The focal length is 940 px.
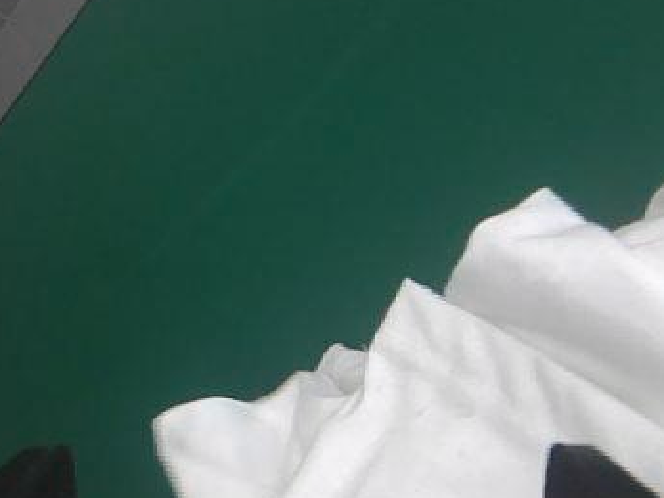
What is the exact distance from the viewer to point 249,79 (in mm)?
387

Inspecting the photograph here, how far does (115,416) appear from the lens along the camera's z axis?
0.37 meters

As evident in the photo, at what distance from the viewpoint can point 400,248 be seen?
0.31 meters

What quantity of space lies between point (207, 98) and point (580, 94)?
16.9cm

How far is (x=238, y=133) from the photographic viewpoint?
0.38m

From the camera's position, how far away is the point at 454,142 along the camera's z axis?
31.3cm

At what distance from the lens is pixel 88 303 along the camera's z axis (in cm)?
40.7

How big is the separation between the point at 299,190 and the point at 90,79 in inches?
6.51

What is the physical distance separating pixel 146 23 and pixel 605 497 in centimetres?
38.6

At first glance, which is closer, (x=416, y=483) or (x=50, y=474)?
(x=50, y=474)

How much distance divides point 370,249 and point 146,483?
0.12m

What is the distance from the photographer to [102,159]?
43.3cm

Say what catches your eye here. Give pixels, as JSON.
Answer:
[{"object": "T-shirt", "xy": [599, 422]}]

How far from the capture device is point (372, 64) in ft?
1.14

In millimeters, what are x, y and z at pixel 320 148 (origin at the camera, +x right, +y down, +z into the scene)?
(-4, -37, 350)

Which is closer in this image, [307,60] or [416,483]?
[416,483]

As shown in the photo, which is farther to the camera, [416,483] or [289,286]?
[289,286]

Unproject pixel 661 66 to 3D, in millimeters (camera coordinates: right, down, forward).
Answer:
(94, -52, 278)
